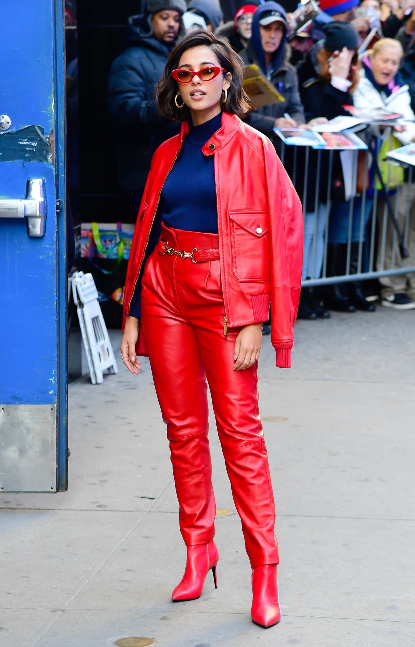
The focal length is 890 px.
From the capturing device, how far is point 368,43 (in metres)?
9.38

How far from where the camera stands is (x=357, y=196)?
825 cm

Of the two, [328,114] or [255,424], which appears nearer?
[255,424]

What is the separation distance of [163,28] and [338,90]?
6.22 ft

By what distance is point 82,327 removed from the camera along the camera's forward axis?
19.7 feet

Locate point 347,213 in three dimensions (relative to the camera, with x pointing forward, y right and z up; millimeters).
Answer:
(8156, 1278, 1008)

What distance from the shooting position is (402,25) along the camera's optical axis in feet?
31.4

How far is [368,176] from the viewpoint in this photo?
8195mm

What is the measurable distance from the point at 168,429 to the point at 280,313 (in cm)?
63

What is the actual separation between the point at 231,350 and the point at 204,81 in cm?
91

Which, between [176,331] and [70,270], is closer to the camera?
[176,331]

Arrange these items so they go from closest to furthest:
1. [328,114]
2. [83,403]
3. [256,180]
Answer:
[256,180] → [83,403] → [328,114]

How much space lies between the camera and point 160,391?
3.19m

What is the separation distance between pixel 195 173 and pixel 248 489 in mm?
1082

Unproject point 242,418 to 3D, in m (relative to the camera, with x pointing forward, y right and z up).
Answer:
(3.02, 0.12, -0.32)

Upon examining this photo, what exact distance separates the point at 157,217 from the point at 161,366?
0.55 m

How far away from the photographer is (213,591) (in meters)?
3.26

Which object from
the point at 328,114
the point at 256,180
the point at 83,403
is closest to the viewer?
the point at 256,180

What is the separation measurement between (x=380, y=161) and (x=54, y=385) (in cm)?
507

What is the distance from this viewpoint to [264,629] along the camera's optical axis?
2959mm

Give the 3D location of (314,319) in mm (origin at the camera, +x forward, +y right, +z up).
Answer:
(7969, 959, 37)

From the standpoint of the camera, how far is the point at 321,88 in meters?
8.01

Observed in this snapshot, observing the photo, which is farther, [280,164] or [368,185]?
[368,185]
